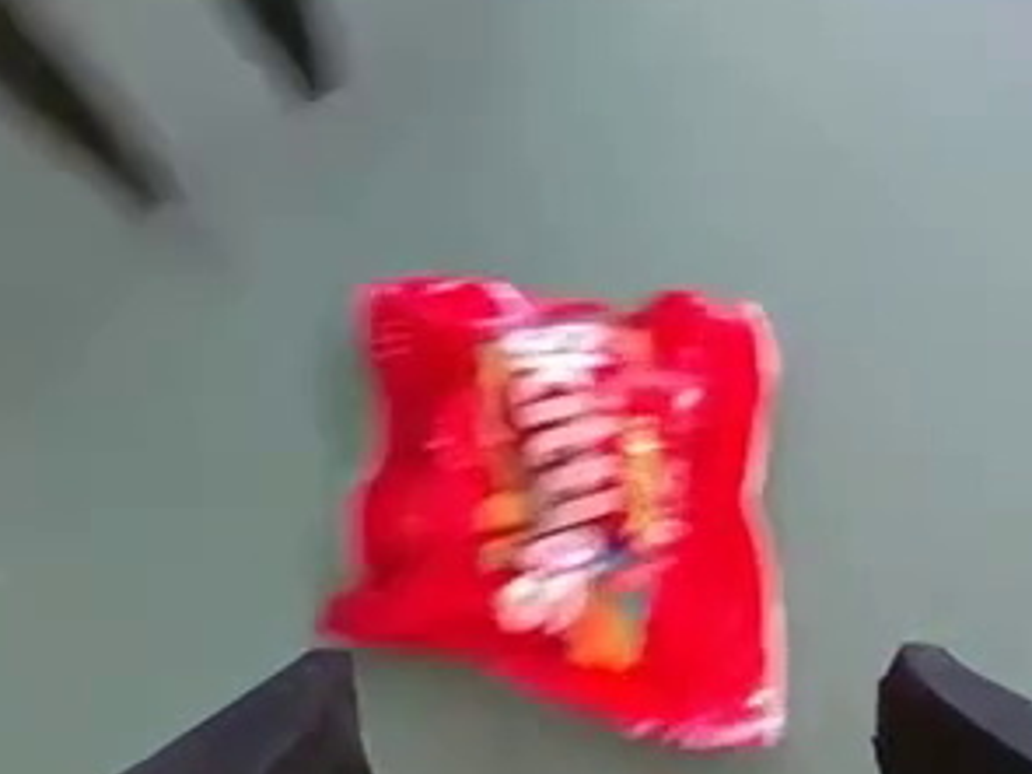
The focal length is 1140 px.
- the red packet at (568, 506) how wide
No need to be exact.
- The red packet at (568, 506): about 6 cm.
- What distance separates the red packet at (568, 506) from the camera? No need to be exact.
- I'd say 17 cm.
